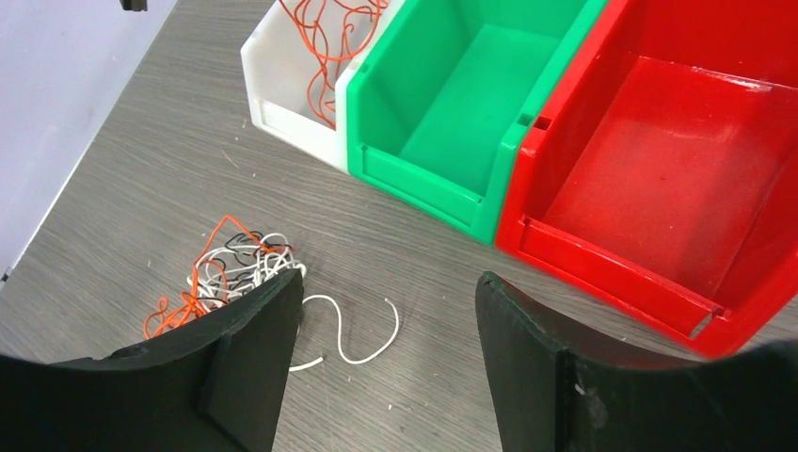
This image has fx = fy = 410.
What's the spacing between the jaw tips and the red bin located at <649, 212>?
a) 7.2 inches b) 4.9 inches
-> a)
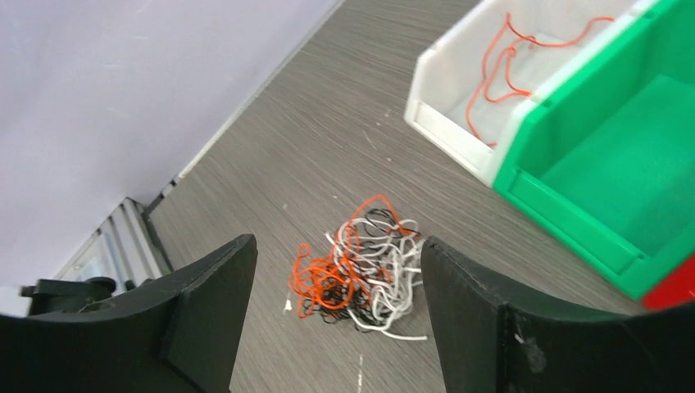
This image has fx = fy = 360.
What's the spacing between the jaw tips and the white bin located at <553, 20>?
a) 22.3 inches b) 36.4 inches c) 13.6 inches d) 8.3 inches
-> c)
